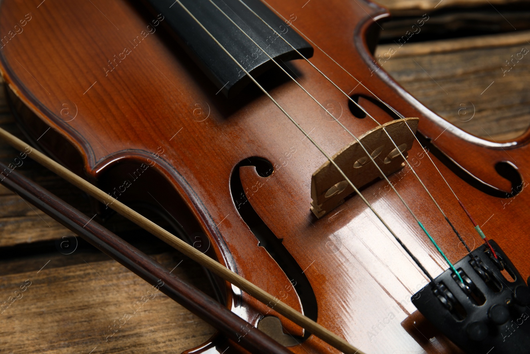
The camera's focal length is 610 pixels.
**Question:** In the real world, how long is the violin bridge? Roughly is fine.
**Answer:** I'd put the violin bridge at 4 centimeters.

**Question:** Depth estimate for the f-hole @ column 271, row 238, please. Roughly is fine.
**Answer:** Roughly 19 centimeters.

